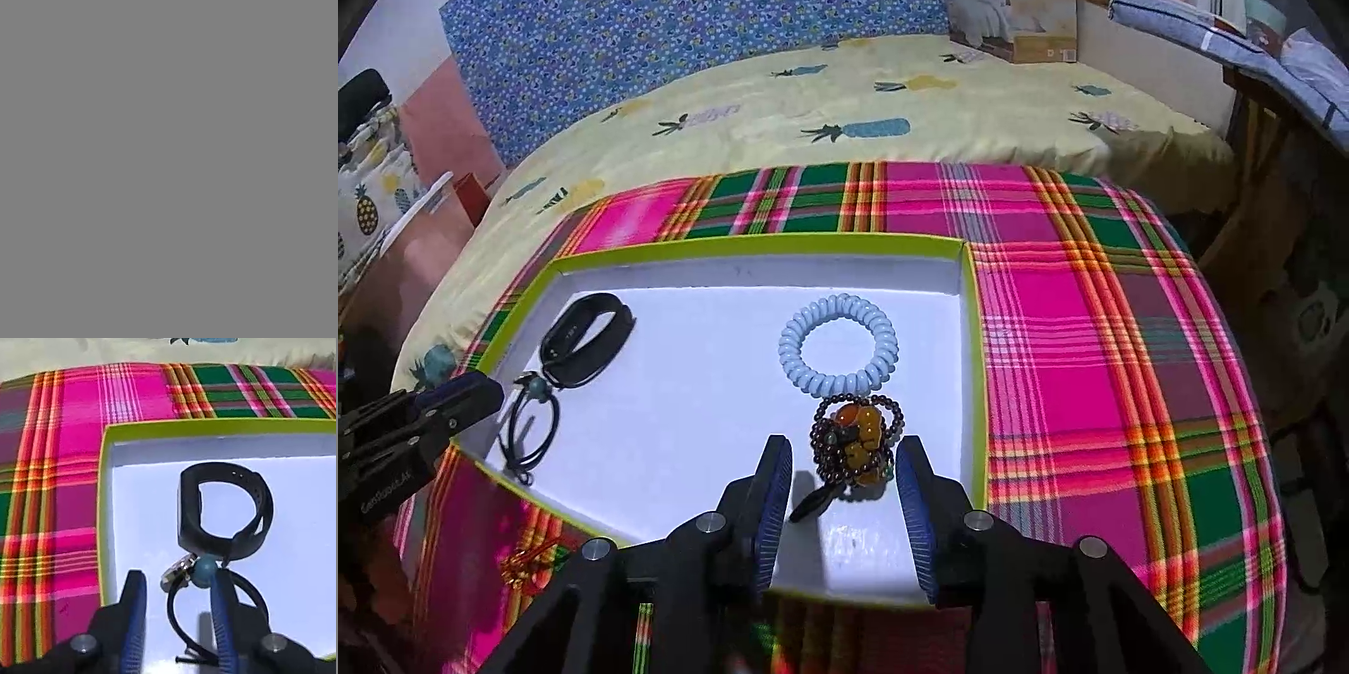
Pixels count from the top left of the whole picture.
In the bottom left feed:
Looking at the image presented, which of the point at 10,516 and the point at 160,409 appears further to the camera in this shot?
the point at 160,409

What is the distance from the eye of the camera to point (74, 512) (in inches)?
7.50

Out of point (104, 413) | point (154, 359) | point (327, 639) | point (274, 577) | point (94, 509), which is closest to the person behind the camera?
point (327, 639)

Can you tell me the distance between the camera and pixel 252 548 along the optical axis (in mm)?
173

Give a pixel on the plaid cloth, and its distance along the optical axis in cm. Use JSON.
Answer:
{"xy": [9, 513], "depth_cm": 18.5}

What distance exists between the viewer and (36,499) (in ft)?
0.637

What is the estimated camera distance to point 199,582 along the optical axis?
0.160m

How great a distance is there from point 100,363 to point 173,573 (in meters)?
0.399

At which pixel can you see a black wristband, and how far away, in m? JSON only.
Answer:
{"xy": [225, 510], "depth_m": 0.196}

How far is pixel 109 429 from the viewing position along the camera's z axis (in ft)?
0.641

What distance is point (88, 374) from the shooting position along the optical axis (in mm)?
292

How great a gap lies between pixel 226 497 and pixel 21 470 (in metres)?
0.138

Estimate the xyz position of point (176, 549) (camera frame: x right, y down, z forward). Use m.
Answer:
(0.005, 0.024, 0.178)

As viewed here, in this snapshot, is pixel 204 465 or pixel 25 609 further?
pixel 204 465

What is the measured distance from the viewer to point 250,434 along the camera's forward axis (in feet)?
0.703

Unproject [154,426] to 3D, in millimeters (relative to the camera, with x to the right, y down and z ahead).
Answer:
(-8, -49, 200)

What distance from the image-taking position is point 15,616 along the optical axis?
0.476 feet

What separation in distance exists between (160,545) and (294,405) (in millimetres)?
197

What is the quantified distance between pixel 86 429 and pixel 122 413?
1.31 inches

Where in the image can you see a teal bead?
(206,569)
